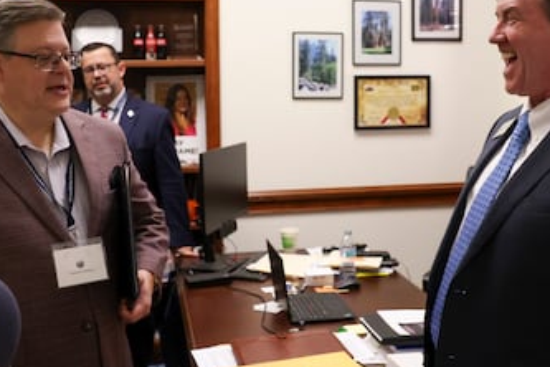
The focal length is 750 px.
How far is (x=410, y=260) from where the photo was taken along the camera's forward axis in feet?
15.2

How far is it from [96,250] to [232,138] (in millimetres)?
2610

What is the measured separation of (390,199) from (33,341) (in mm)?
3113

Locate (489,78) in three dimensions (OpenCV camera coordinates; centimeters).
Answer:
(132, -64, 459)

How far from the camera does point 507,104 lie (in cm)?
452

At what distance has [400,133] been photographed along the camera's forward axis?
4506 mm

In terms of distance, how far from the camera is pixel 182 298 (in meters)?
2.87

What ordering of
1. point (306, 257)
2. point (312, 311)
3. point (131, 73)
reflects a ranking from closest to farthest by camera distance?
1. point (312, 311)
2. point (306, 257)
3. point (131, 73)

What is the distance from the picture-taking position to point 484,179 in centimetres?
175

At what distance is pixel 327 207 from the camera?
14.6 feet

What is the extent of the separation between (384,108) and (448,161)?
541mm

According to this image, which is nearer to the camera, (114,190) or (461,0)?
(114,190)

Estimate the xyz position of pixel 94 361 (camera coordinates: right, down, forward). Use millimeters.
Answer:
(-420, 415, 1750)

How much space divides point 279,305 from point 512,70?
4.32ft

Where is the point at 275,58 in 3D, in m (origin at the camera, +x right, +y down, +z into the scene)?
(0.00, -0.72, 4.29)

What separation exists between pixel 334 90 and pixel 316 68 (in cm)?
17

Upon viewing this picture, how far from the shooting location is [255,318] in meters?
2.55

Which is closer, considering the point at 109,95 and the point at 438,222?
the point at 109,95

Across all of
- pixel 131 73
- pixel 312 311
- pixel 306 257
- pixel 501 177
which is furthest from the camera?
pixel 131 73

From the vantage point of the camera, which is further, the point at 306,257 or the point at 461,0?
the point at 461,0

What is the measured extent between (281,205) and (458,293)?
2843 millimetres

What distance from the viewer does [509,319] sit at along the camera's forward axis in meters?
1.46

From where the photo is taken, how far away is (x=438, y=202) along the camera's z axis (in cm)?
460
